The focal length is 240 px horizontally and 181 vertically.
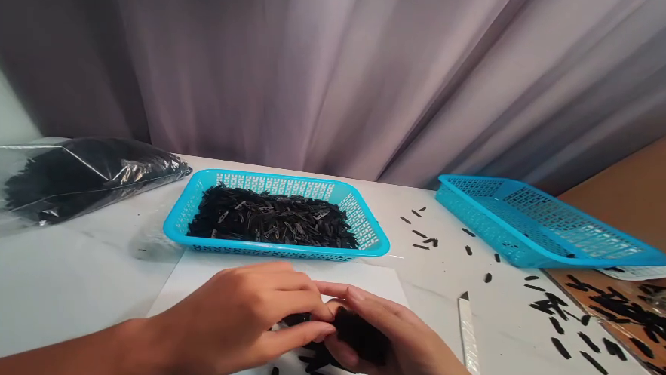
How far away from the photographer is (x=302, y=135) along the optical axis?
51.1cm

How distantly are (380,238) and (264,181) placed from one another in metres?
0.22

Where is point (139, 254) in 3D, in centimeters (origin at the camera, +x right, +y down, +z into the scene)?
(-24.0, 11.2, 23.8)

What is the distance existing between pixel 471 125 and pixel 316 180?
0.986ft

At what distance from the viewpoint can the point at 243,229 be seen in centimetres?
28.2

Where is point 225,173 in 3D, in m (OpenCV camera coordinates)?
(-0.184, -0.035, 0.382)

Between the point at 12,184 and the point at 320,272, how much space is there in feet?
1.57

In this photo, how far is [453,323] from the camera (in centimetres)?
31.0

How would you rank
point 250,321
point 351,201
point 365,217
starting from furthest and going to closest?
point 351,201, point 365,217, point 250,321

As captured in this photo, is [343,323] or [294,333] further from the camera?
[343,323]

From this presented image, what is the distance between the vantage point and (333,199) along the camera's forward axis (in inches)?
17.86

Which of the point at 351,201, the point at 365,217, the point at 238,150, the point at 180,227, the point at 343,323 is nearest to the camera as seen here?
the point at 343,323

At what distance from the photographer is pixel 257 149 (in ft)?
1.77

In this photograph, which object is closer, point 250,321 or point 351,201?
point 250,321

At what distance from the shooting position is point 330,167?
62.7 cm

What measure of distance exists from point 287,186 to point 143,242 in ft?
0.85

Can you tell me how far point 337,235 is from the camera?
13.97 inches

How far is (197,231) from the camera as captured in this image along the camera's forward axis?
267mm

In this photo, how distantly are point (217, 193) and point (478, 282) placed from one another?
426mm

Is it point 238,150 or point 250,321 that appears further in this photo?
point 238,150

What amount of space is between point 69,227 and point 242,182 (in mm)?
270

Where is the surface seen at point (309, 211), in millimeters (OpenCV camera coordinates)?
(-38, 51, 385)

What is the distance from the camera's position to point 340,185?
45.0cm
